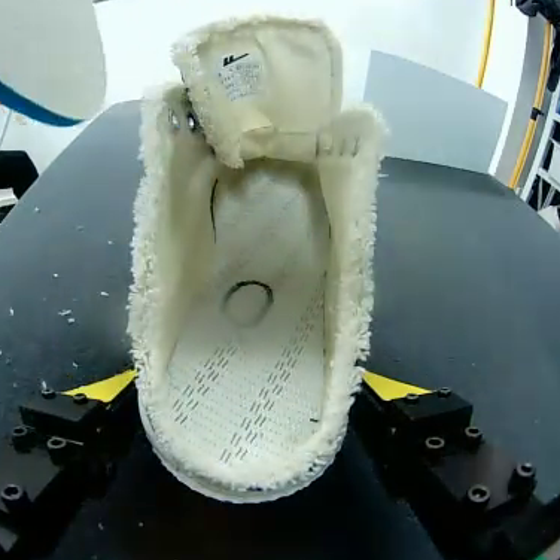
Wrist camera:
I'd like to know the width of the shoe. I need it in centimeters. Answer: 7.5 centimetres
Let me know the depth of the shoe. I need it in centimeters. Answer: 12.8 centimetres
